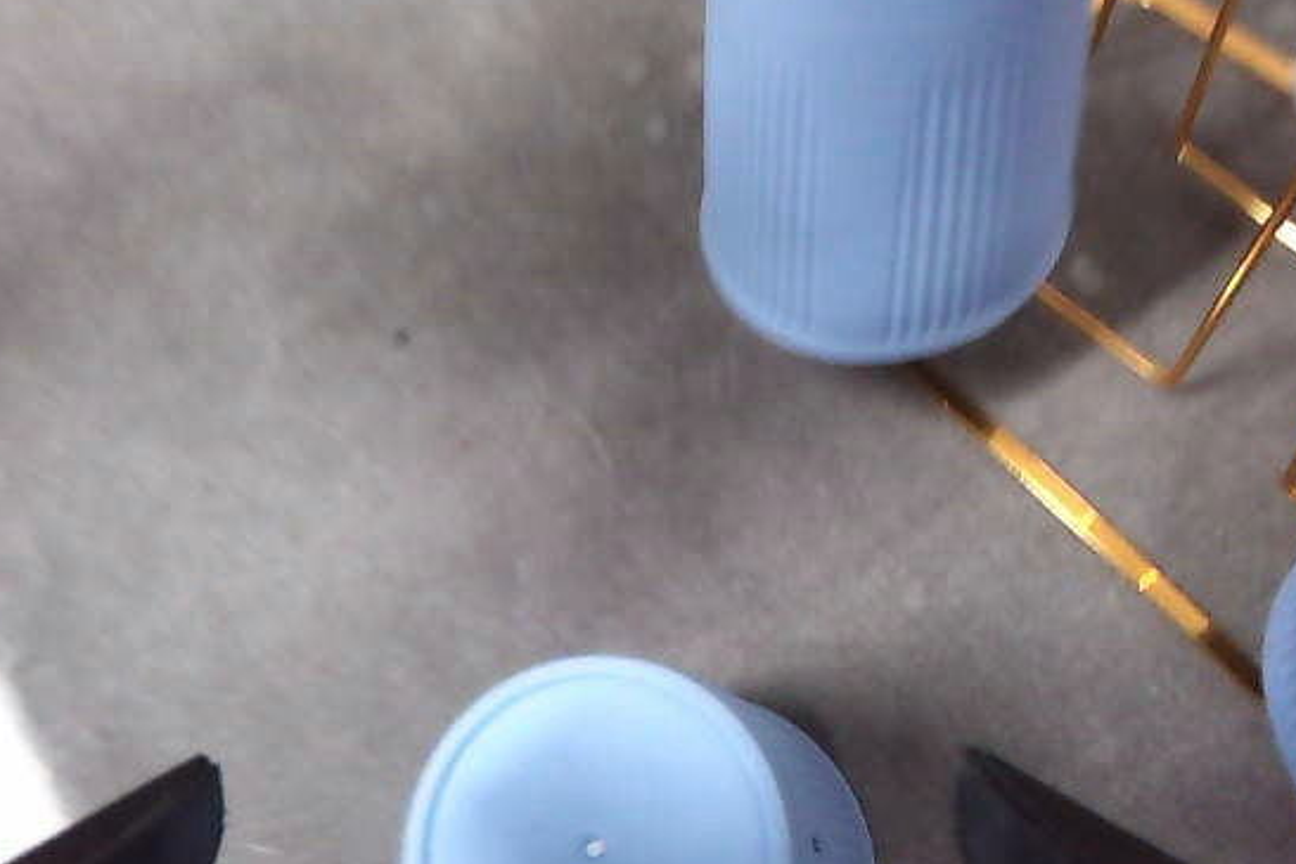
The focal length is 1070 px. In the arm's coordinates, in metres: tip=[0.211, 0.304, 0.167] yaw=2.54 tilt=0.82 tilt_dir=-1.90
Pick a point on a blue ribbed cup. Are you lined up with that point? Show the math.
Blue ribbed cup: pixel (892, 110)
Where the gripper would land, going straight down: (648, 824)
Error right in the picture ≈ 0.044 m
Error up in the picture ≈ 0.108 m
Picture right, in the arm's axes = (cos(yaw), sin(yaw)) = (cos(2.54), sin(2.54)) = (-0.824, 0.566)
Picture up, in the arm's axes = (-sin(yaw), cos(yaw)) = (-0.566, -0.824)
Move = error right · picture right + error up · picture up = 0.044 · (-0.824, 0.566) + 0.108 · (-0.566, -0.824) = (-0.097, -0.064) m
Target = tip + move = (0.211, 0.304) + (-0.097, -0.064) = (0.114, 0.240) m
Distance to move = √((-0.097)² + (-0.064)²) = 0.116 m
Lined up (within 0.02 m)? 0.116 ≥ 0.02, so no
